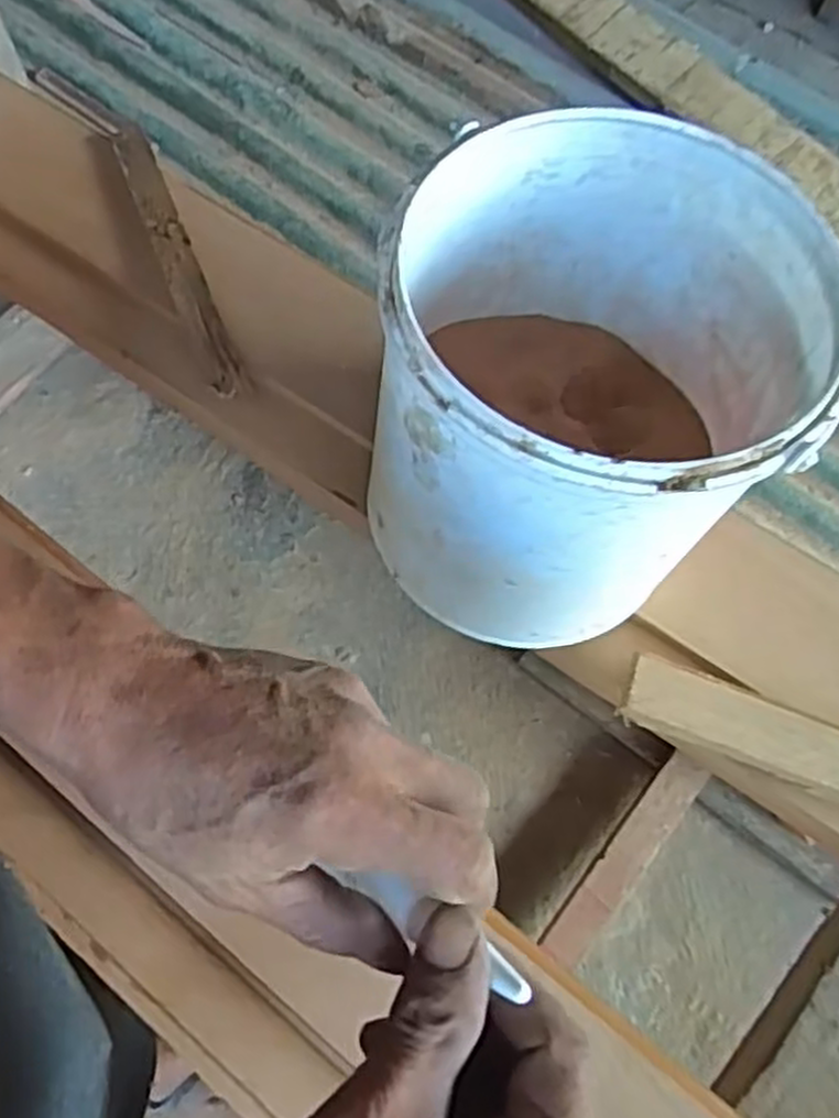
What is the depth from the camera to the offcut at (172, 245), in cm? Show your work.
Edge pixels: (122, 129), (233, 397)
Physical size across the view ≈ 18.8 cm
Apparent size = √((233 − 122)² + (397 − 129)²) = 290 px
Focal length ≈ 860 px
Distance from the camera = focal length × physical size ÷ apparent size = 860 × 18.8 ÷ 290 = 55.8 cm
